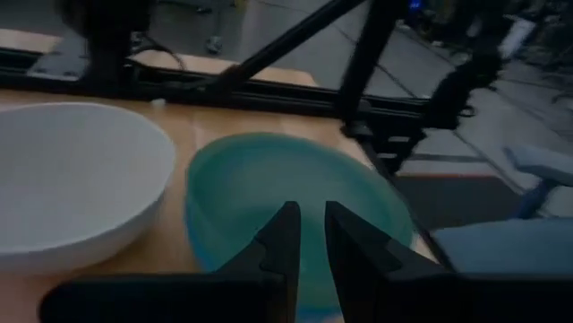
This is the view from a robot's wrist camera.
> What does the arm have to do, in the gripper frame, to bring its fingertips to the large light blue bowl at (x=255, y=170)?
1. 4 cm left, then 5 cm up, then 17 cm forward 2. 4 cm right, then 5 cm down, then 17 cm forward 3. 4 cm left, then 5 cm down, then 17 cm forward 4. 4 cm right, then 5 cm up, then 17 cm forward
3
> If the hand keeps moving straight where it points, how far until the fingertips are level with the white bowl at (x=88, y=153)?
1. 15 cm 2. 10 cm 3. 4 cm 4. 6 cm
1
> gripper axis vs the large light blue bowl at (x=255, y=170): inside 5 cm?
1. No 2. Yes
1
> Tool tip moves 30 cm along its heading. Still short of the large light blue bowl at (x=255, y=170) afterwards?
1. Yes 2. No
2
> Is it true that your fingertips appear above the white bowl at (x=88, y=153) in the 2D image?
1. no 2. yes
1
